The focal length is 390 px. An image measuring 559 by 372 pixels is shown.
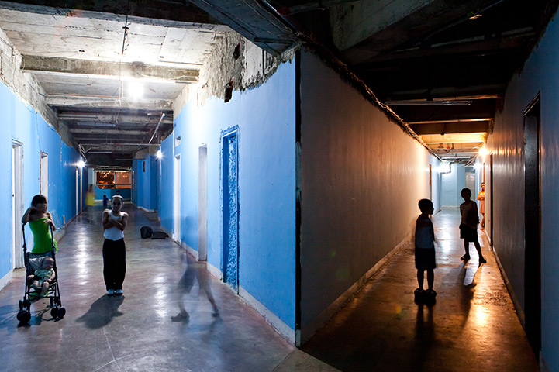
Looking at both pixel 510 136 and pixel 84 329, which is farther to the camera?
pixel 510 136

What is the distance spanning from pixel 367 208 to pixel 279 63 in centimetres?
302

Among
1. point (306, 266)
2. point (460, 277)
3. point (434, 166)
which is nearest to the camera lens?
point (306, 266)

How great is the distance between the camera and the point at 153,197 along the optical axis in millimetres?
22906

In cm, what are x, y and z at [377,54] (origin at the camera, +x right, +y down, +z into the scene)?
(120, -162, 481)

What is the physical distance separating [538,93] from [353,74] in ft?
8.19

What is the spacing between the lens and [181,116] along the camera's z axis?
399 inches

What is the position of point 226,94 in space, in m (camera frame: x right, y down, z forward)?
(-0.86, -1.48, 6.33)

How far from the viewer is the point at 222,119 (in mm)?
6562

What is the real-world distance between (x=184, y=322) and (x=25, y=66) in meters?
5.97

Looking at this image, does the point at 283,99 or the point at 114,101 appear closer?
the point at 283,99

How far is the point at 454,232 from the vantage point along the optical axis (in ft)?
44.1

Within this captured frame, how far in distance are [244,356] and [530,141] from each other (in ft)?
12.6

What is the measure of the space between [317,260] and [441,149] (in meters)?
15.2

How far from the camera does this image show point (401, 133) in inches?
382

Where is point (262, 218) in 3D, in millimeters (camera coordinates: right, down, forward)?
(-212, 400, 4844)

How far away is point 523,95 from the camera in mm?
4477

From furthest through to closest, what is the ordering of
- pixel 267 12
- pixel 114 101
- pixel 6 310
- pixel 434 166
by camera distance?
pixel 434 166 > pixel 114 101 > pixel 6 310 > pixel 267 12

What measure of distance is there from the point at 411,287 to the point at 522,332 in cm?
196

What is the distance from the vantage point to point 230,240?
20.6ft

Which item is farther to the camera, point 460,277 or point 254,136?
point 460,277

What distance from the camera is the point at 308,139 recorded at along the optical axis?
13.7ft

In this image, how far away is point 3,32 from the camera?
20.0 feet
